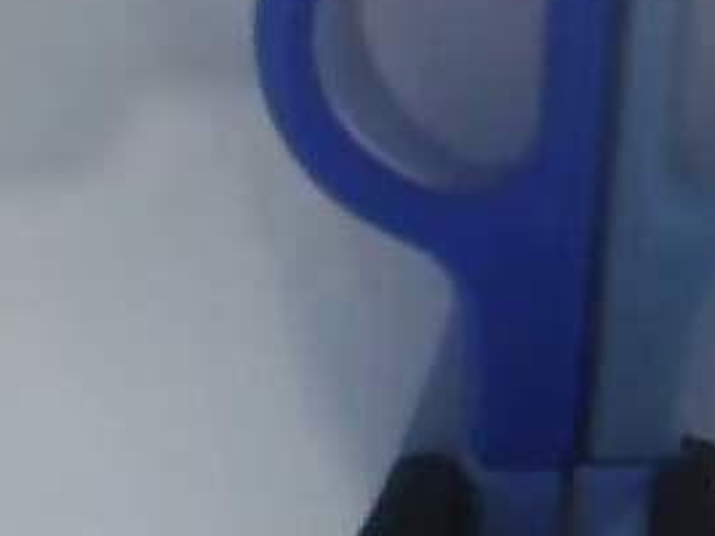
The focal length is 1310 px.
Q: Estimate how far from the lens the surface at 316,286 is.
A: about 115 millimetres
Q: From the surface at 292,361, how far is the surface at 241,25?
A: about 30 millimetres
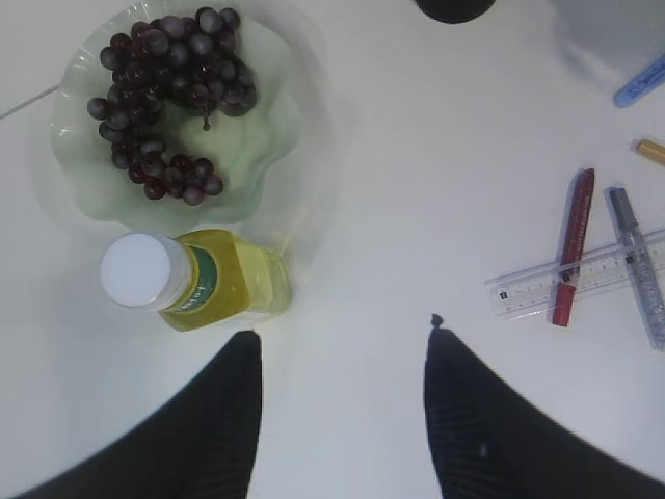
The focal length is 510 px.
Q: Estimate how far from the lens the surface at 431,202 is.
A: about 447 millimetres
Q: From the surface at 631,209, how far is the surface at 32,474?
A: about 564 millimetres
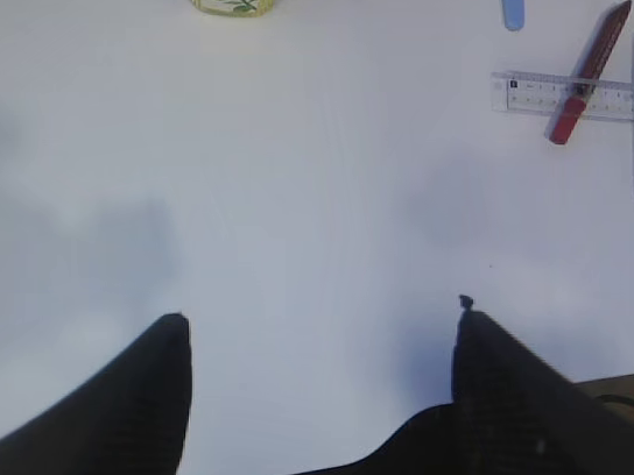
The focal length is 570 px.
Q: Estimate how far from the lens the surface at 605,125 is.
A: about 423 millimetres
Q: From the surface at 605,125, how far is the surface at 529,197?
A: about 85 millimetres
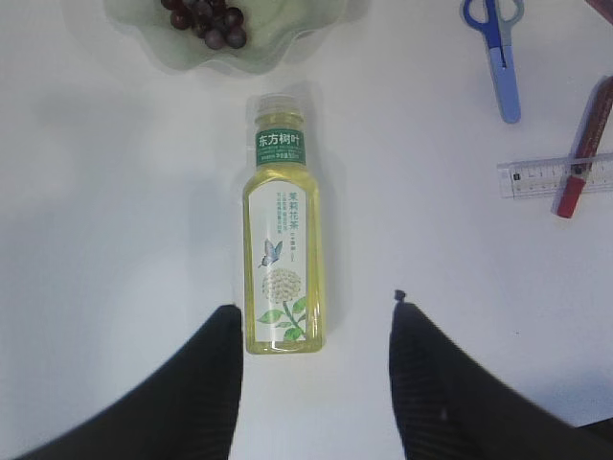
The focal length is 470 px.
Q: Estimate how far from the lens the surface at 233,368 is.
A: about 106 millimetres
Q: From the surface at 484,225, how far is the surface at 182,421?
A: about 376 millimetres
